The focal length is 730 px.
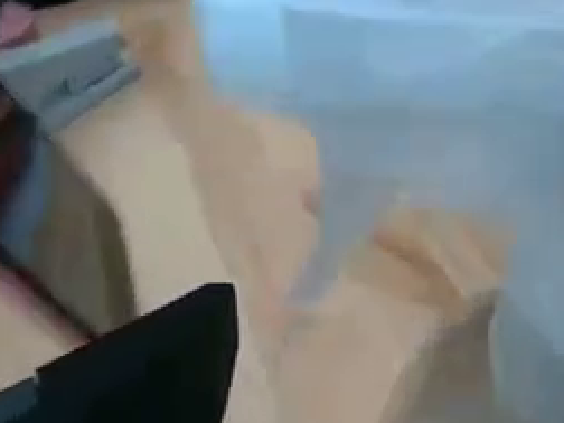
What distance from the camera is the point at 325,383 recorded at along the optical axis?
0.349 meters

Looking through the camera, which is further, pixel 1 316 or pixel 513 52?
pixel 1 316

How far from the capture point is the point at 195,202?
0.452 metres

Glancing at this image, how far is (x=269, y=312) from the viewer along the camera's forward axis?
385 mm

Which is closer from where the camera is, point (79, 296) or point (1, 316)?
point (79, 296)

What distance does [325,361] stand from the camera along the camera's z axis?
35.8 cm

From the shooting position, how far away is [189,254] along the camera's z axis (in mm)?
421

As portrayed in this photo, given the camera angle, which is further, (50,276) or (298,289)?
(298,289)

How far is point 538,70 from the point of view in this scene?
0.064 metres

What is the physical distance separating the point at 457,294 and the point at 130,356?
0.314 meters

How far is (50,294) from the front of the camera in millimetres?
186

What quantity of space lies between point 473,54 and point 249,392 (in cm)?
30.5

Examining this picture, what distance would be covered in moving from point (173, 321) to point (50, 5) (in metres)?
0.604

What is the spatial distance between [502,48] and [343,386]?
29.9 centimetres

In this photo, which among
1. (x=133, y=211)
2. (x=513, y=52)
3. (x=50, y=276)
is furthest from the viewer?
(x=133, y=211)

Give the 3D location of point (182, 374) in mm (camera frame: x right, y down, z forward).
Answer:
(-11, 20, 91)

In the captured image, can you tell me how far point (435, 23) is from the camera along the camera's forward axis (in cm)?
6.5

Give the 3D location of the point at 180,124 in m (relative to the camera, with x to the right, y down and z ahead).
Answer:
(-0.066, -0.059, 0.510)

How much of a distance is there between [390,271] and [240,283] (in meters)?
0.081

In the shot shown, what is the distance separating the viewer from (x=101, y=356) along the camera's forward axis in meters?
0.085

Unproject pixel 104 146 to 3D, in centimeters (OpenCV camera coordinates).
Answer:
(-11.3, -4.3, 50.0)

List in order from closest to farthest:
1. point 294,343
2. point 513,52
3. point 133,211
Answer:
point 513,52 → point 294,343 → point 133,211

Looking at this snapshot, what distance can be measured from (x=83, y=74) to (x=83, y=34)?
28mm
